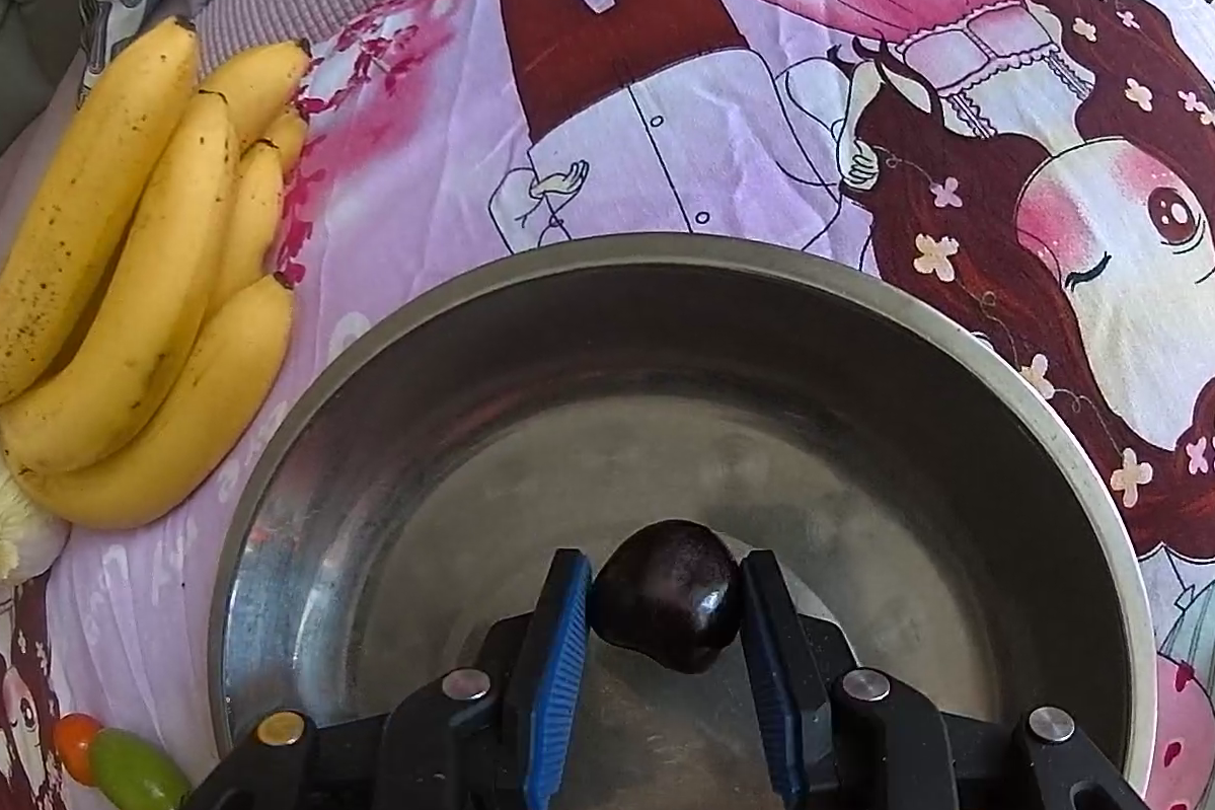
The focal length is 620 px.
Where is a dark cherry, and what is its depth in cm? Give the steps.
Pixel: (665, 597)
Endpoints: (646, 654), (700, 524)
Size in pixels = sqrt((700 - 646)^2 + (654 - 524)^2) = 141 px
True size: about 2.8 cm
Distance from the camera = focal length * true size / size in pixels = 620 * 2.8 / 141 = 12.3 cm
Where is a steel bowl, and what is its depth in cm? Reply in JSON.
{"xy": [592, 390], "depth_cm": 15.9}
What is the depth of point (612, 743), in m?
0.142
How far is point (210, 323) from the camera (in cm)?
17.8
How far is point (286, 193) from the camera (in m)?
0.220
